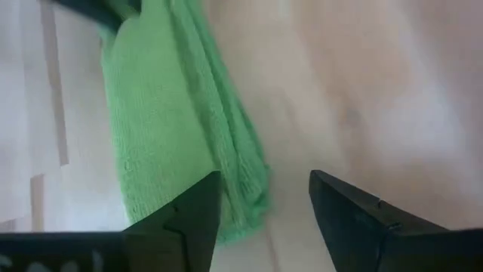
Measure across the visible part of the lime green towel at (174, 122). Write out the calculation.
Physical span ≈ 7.3 cm
Edge pixels: (113, 132), (243, 111)
Span in the image = √((243 − 113)² + (132 − 111)²) = 132 px
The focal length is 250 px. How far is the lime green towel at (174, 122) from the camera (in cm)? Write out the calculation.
Distance = focal length × physical span ÷ span in the image = 250 × 7.3 ÷ 132 = 13.8 cm
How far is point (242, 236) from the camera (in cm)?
12.1
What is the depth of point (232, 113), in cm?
13.0
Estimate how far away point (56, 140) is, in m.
0.18
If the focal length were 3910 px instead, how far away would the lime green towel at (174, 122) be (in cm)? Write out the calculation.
Distance = focal length × physical span ÷ span in the image = 3910 × 7.3 ÷ 132 = 216.2 cm
